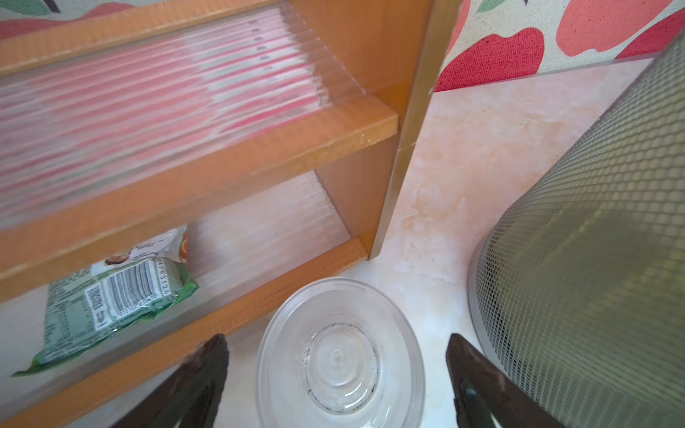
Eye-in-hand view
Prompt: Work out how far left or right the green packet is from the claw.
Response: 6.1 inches to the left

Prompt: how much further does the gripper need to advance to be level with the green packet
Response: 2.7 inches

